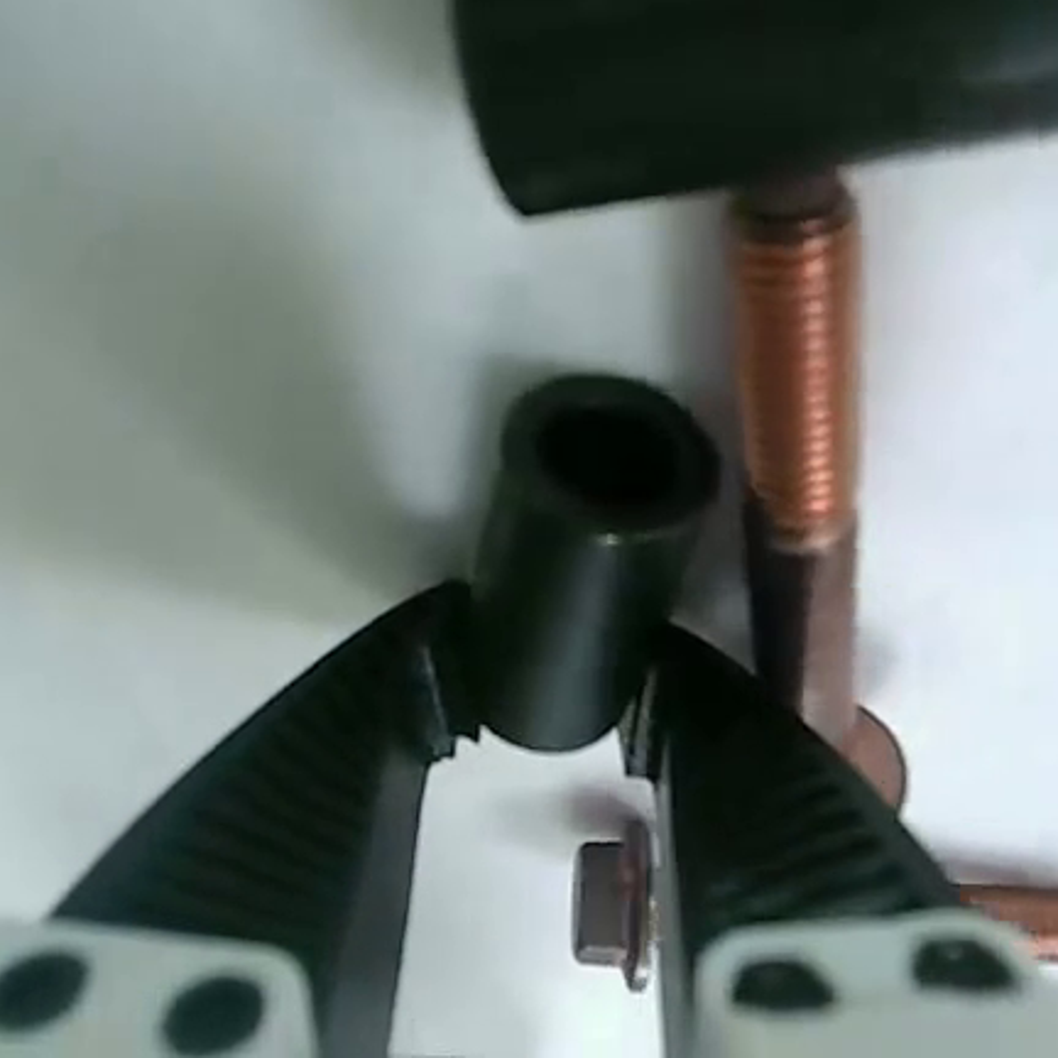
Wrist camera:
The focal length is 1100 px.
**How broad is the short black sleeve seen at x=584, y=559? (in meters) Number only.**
0.019

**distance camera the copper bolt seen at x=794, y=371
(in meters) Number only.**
0.088

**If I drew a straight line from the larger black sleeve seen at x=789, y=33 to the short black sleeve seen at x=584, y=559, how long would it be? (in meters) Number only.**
0.048

